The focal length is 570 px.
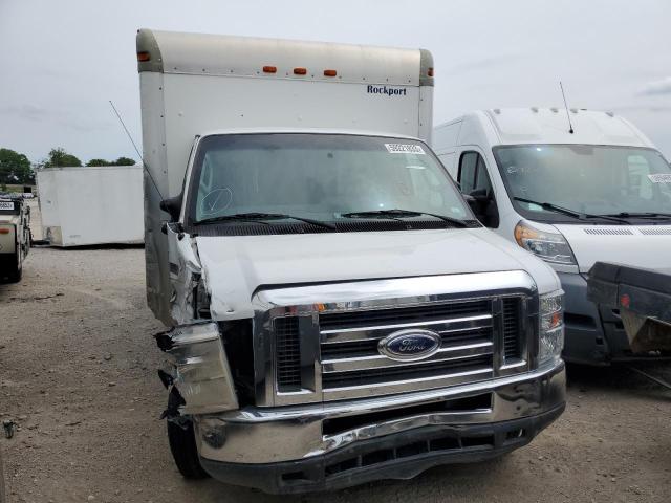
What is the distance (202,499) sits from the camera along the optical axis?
338cm

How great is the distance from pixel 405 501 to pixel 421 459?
62 centimetres

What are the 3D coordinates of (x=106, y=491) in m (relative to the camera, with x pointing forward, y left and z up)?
(3.49, 1.39, -1.46)

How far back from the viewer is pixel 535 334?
3.06 meters

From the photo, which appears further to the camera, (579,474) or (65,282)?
(65,282)

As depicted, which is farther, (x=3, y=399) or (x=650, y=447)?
(x=3, y=399)

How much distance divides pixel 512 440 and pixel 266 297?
155 centimetres

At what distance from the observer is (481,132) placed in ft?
21.3

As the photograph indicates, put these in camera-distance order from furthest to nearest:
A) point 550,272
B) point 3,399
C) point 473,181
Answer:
point 473,181 > point 3,399 > point 550,272

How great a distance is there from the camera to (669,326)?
3.11 meters

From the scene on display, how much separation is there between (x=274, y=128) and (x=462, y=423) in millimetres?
2638

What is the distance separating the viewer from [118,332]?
7.14 m

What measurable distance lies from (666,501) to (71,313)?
7.51 metres

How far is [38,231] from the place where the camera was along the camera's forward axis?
74.4 ft

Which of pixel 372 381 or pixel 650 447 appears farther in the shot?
pixel 650 447

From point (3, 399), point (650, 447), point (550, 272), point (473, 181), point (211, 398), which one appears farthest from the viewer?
point (473, 181)

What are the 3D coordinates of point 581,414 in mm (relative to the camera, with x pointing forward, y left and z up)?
(4590, -1963, -1301)

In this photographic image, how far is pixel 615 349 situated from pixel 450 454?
2.68m

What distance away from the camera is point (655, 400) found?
4.87 m

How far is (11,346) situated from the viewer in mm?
6531

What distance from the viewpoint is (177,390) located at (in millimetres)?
2998

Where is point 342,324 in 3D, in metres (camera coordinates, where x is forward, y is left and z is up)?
(2.74, -0.03, -0.35)

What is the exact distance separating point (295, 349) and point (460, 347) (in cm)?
87
